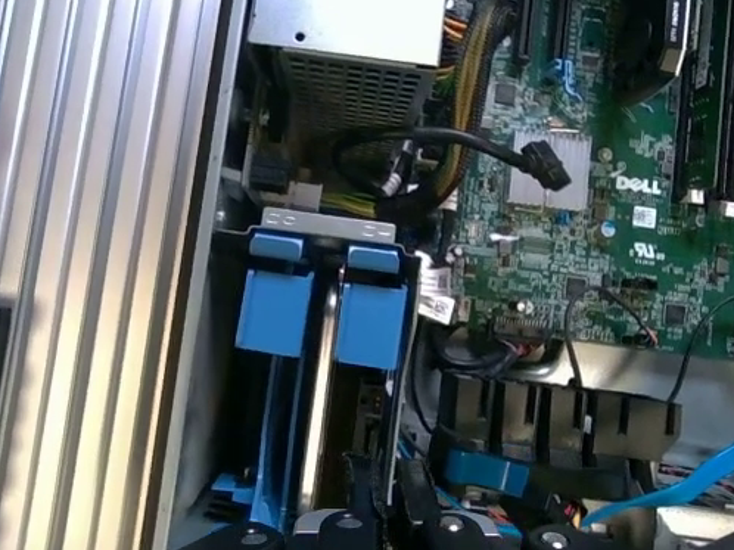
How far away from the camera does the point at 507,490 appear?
0.812 feet

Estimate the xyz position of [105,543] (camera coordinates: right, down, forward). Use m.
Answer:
(-0.155, 0.159, 0.338)

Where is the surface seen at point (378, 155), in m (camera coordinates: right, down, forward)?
(0.006, -0.064, 0.307)

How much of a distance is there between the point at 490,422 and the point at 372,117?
0.459 feet

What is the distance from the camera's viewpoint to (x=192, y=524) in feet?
0.70

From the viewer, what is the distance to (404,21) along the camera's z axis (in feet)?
0.61

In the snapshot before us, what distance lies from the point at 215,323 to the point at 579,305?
0.726ft

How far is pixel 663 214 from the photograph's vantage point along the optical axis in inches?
13.44

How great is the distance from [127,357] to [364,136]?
0.20 m

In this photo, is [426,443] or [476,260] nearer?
[426,443]

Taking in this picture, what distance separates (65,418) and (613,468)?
298 mm

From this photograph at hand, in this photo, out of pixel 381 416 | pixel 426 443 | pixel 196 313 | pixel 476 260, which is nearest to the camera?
pixel 196 313

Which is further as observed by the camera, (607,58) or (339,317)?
(607,58)

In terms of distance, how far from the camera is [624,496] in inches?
9.94

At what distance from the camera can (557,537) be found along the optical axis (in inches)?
4.07

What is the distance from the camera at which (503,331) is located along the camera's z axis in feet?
1.07

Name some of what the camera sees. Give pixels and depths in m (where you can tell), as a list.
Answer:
- loose black cable [497, 152]
- flat silver disk [317, 404]: 0.196 m

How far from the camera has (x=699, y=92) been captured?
32.9 centimetres
